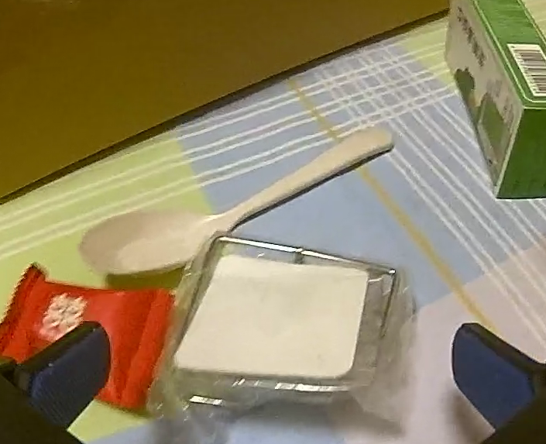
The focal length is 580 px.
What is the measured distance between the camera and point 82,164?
0.893ft

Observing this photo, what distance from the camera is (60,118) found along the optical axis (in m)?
0.243

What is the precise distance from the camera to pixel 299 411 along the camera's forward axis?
19.3cm

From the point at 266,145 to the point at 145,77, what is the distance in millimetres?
66

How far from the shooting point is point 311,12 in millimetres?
278

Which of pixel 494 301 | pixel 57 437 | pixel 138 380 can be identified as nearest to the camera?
pixel 57 437

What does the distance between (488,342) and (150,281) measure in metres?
0.143

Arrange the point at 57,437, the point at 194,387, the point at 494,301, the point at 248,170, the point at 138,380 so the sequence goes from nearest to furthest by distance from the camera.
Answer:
the point at 57,437, the point at 194,387, the point at 138,380, the point at 494,301, the point at 248,170

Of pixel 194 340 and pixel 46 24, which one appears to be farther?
pixel 46 24

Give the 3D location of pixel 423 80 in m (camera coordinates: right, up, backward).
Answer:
(0.082, 0.077, -0.302)

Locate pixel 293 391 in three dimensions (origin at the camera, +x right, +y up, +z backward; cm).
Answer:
(0.6, -4.8, -15.8)

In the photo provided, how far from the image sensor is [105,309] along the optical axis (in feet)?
0.643

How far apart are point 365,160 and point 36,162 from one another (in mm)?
154

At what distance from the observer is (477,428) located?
7.28 inches

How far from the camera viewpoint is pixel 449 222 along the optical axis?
0.792 feet

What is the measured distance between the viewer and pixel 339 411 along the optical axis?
0.192 metres

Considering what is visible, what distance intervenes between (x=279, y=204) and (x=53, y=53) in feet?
0.381

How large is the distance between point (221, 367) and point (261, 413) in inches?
1.53

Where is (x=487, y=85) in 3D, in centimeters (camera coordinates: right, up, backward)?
(9.8, 6.1, -24.6)

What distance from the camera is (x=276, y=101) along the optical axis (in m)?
0.295

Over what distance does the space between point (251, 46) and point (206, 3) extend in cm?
4.1

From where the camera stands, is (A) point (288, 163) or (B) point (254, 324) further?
(A) point (288, 163)
